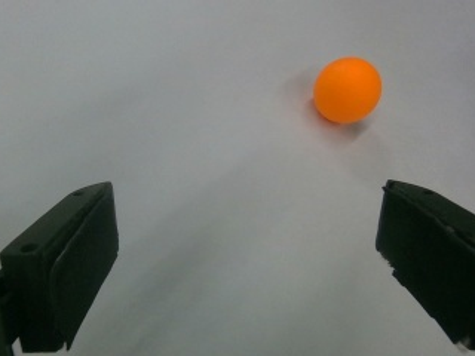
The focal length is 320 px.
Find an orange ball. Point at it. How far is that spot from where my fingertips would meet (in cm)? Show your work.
Where the fingertips would meet: at (242, 199), depth ≈ 11.4 cm
Orange ball: at (348, 88), depth ≈ 18.6 cm
Forward = object depth − fingertip depth = 18.6 − 11.4 = 7.2 cm
Right of the fingertips ≈ 6.7 cm
Down from the fingertips ≈ -6.0 cm
Straight-line distance = √(forward² + right² + down²) = √(7.2² + 6.7² + (-6.0)²) = 11.5 cm
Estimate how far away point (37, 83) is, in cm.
18.9
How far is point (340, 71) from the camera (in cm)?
18.7
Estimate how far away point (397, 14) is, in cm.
29.5
